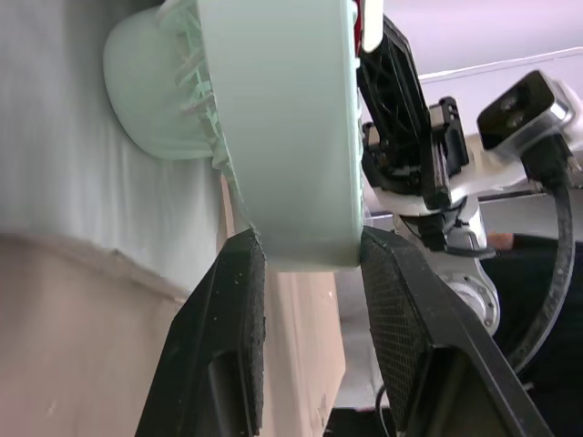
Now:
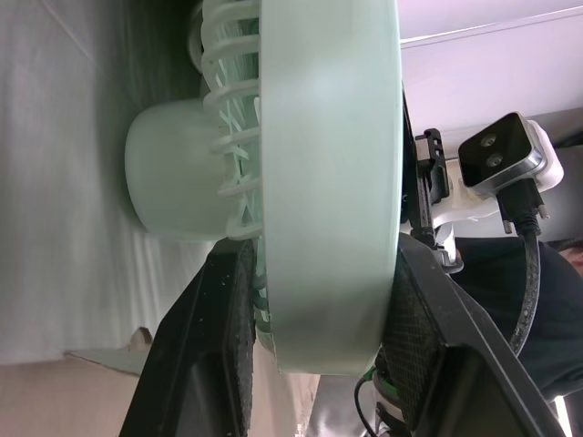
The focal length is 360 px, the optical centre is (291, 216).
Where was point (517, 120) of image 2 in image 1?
[539, 77]
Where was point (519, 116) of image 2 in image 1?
[541, 73]
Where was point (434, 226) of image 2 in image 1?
[455, 197]
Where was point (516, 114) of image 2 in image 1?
[537, 72]
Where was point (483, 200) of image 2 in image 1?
[507, 166]
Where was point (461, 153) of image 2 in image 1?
[480, 123]
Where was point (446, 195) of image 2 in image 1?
[466, 162]
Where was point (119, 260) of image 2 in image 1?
[96, 165]
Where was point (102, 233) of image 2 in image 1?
[77, 127]
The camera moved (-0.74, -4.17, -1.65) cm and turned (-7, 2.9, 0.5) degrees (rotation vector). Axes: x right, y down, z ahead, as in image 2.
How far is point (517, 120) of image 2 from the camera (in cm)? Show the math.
Same point in image 1: (539, 77)
Lens distortion: small
Without the rotation = (539, 77) rotated by (7, -2.9, -0.5) degrees = (525, 27)
Disparity in y = 27 − 120 = -93 px
Pixels from centre = 27 − 216 = -189 px
Depth = (focal length × move down − pixels from centre × move ahead) ÷ disparity = (360 × (-4.17) − (-189) × (-1.65)) ÷ (-93) = (-1501.2 − 311.85) ÷ (-93) = -1813.05 ÷ (-93) = 19.5 cm
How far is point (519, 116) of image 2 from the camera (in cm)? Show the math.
Same point in image 1: (541, 73)
Lens distortion: small
Without the rotation = (541, 73) rotated by (7, -2.9, -0.5) degrees = (527, 23)
Disparity in y = 23 − 116 = -93 px
Pixels from centre = 23 − 216 = -193 px
Depth = (focal length × move down − pixels from centre × move ahead) ÷ disparity = (360 × (-4.17) − (-193) × (-1.65)) ÷ (-93) = (-1501.2 − 318.45) ÷ (-93) = -1819.65 ÷ (-93) = 19.6 cm
